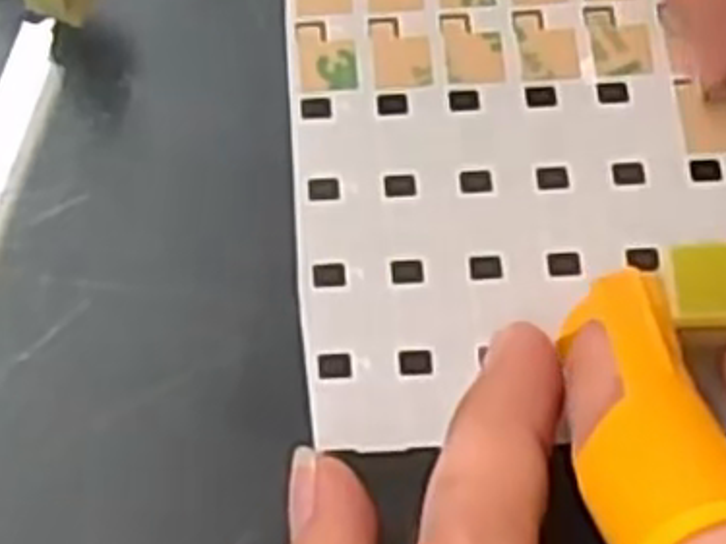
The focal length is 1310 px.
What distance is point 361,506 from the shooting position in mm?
174

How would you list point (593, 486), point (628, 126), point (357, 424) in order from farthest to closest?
point (628, 126)
point (357, 424)
point (593, 486)

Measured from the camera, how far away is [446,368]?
0.636 ft

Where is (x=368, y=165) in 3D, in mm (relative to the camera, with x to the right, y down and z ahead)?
(1, -17, 206)

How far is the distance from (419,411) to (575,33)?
0.228 feet

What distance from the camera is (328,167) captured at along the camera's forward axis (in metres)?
0.206

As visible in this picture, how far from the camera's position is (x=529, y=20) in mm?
217

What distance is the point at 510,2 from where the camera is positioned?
0.218 m

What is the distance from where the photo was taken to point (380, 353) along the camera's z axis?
194 millimetres

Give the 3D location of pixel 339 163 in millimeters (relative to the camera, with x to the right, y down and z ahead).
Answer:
(-4, -17, 206)

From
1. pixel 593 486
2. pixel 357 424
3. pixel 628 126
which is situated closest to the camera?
pixel 593 486

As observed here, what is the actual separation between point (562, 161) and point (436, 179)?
0.79 inches

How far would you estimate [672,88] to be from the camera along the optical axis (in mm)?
213

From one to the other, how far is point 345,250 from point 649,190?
4.8 centimetres

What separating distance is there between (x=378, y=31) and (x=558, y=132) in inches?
1.33

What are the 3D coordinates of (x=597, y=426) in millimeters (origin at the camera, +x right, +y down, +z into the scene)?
(28, 19, 160)

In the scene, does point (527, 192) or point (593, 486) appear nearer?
point (593, 486)

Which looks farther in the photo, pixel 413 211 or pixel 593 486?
pixel 413 211

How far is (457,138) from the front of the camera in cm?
20.9

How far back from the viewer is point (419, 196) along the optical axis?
20.4 cm

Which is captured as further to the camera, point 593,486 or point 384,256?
point 384,256
